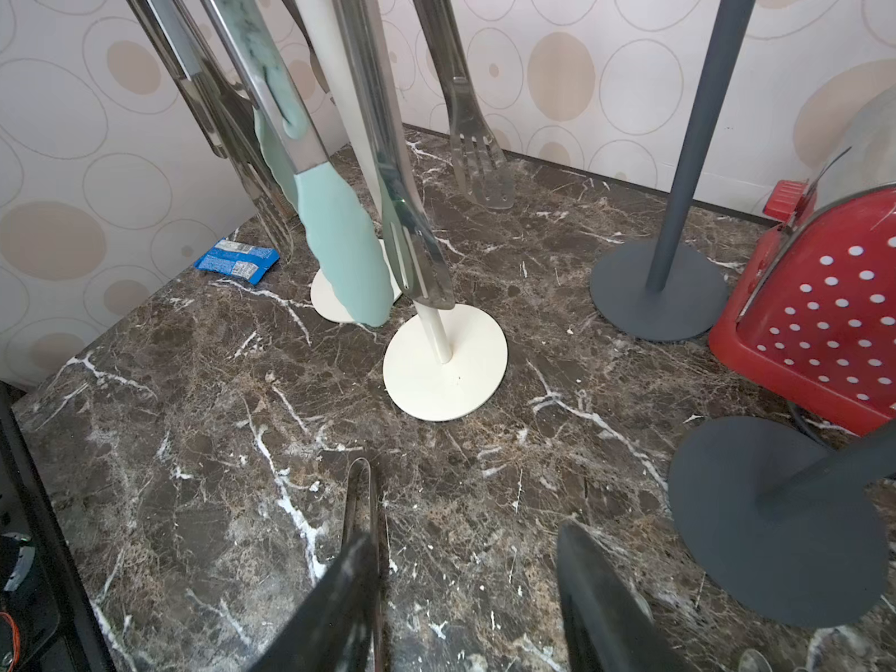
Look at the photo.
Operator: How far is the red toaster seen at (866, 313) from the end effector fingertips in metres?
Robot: 0.304
